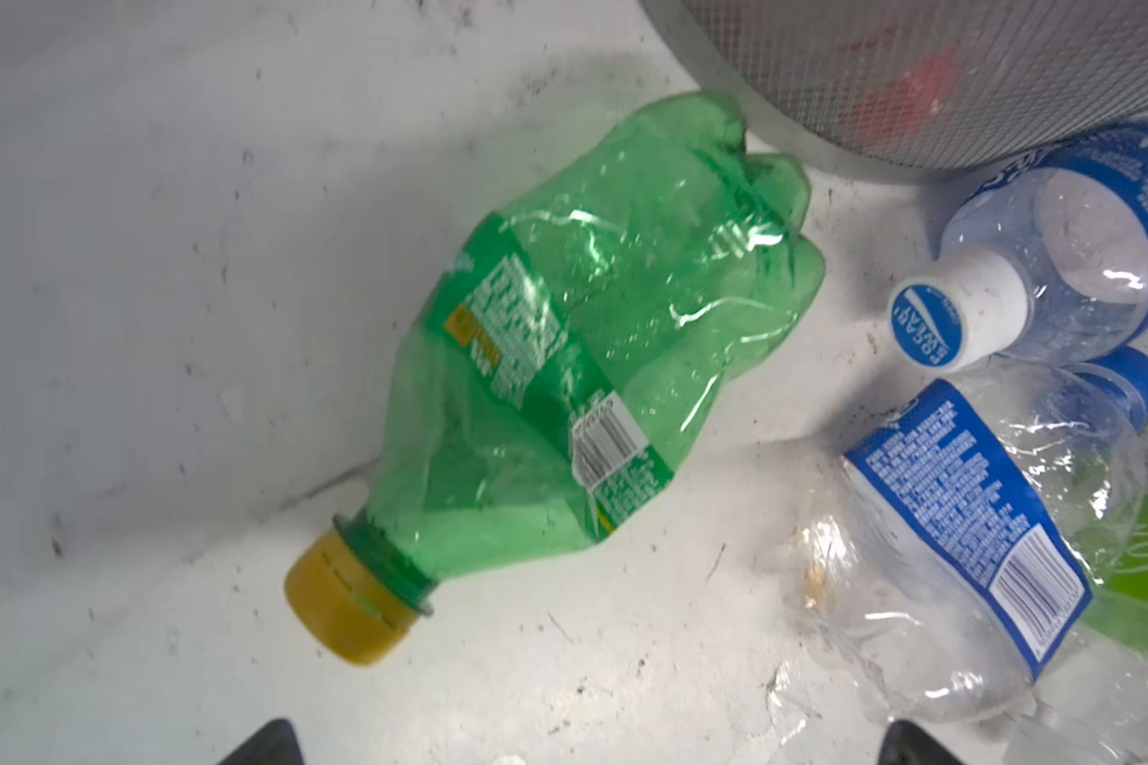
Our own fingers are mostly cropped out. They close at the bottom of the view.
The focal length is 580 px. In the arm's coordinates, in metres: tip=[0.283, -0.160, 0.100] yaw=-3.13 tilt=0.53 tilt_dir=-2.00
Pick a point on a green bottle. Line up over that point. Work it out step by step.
Green bottle: at (614, 294)
Where the gripper would land: (524, 610)
Offset right in the image ≈ 0.018 m
Offset up in the image ≈ 0.083 m
Image right, in the arm's axes = (cos(yaw), sin(yaw)) = (cos(-3.13), sin(-3.13)) = (-1.000, -0.012)
Image up, in the arm's axes = (-sin(yaw), cos(yaw)) = (0.012, -1.000)
Move = offset right × image right + offset up × image up = 0.018 × (-1.000, -0.012) + 0.083 × (0.012, -1.000) = (-0.017, -0.083) m
New position = tip + move = (0.283, -0.160) + (-0.017, -0.083) = (0.266, -0.243) m
Distance to move = √((-0.017)² + (-0.083)²) = 0.085 m
Lined up before the move (within 0.02 m)? 0.085 ≥ 0.02, so no
